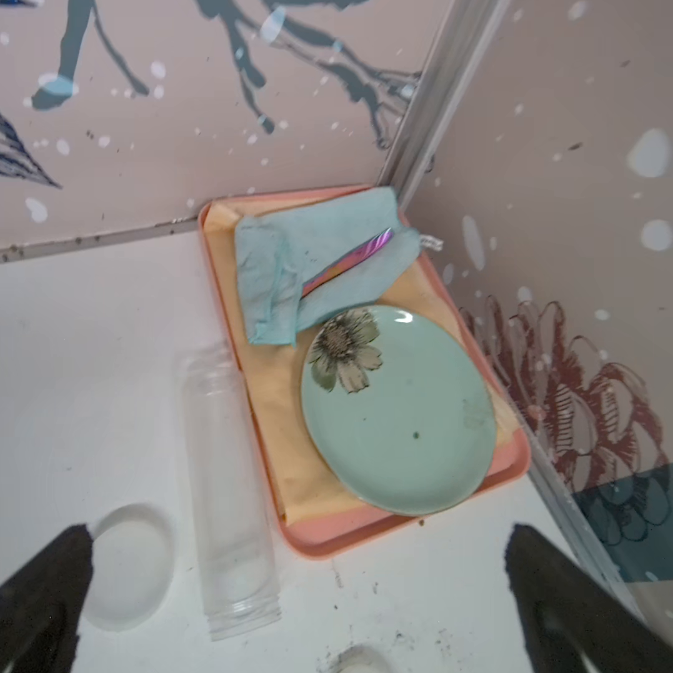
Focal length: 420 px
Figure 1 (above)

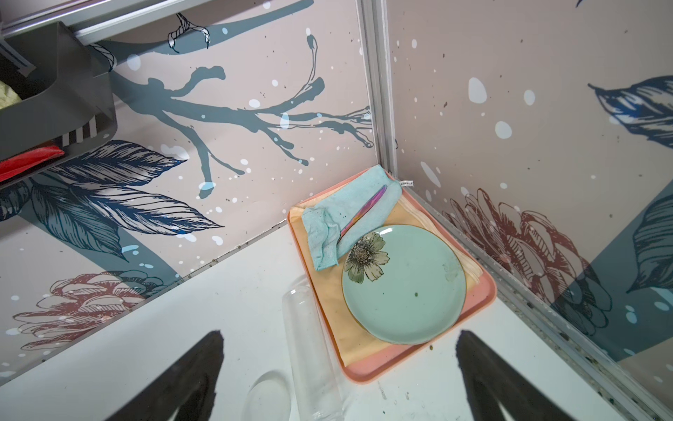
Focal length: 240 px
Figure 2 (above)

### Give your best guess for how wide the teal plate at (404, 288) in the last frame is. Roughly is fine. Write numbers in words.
nineteen centimetres

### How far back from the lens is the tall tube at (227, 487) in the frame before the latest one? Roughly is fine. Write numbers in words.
thirty-six centimetres

